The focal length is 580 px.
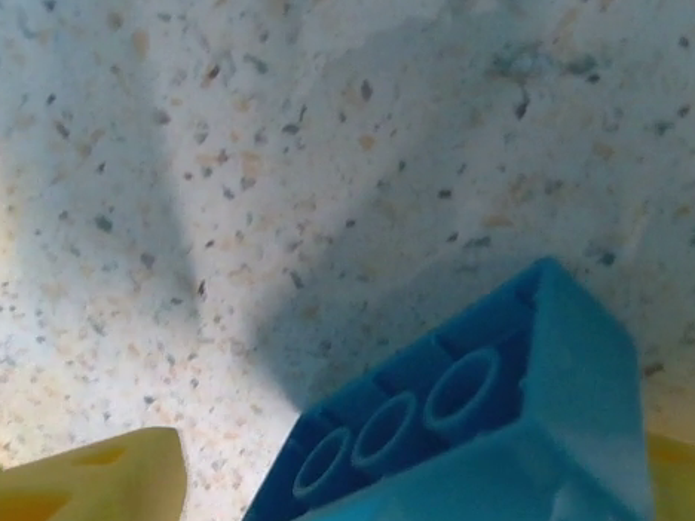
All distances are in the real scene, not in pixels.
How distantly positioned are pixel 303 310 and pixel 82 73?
0.052m

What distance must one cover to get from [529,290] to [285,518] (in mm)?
51

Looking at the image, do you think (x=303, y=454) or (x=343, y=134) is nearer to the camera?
(x=343, y=134)

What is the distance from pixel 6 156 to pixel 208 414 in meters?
0.065

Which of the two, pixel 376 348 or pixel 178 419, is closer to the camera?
pixel 376 348

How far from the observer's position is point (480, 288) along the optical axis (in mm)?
87

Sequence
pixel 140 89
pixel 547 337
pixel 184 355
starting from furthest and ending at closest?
1. pixel 184 355
2. pixel 140 89
3. pixel 547 337

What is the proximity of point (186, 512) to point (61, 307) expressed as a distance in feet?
0.221

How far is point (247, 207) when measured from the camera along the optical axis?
0.308ft

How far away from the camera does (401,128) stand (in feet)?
0.253

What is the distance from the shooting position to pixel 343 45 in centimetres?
7.4

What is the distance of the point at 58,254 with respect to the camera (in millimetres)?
117

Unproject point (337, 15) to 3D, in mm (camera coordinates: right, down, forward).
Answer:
(-1, -31, 72)

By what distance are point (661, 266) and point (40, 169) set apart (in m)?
0.103

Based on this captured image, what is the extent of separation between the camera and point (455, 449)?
0.063 metres

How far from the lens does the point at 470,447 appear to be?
0.200 feet

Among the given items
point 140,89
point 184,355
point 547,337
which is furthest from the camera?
point 184,355

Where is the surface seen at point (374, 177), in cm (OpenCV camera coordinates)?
(0.4, -1.2, 8.3)

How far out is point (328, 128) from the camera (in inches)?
3.19

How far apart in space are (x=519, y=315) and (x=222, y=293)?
0.177 ft

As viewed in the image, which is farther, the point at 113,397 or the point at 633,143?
the point at 113,397

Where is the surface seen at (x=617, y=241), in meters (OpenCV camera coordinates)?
(0.036, -0.003, 0.075)

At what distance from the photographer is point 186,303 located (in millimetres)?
112
